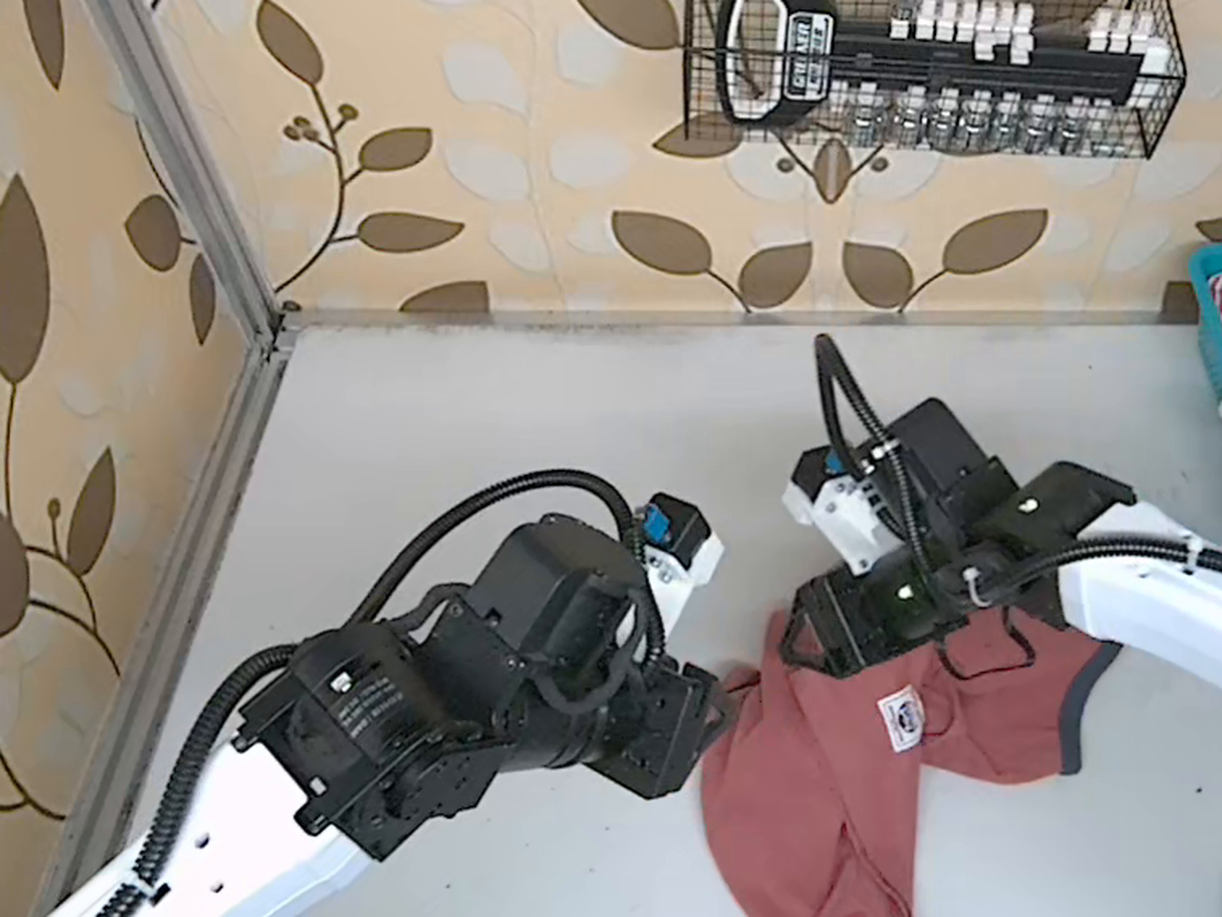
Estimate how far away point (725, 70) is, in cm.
86.2
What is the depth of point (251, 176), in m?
1.134
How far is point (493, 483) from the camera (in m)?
0.653
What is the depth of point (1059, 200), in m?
1.153
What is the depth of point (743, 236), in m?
1.182
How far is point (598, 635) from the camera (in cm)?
53.1
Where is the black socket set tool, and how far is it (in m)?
(932, 73), 0.863 m
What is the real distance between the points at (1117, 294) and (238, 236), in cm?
89.0
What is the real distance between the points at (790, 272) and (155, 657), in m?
0.691
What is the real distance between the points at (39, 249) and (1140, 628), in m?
0.839
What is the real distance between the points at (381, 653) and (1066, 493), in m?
0.360
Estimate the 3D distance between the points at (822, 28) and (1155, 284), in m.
0.553
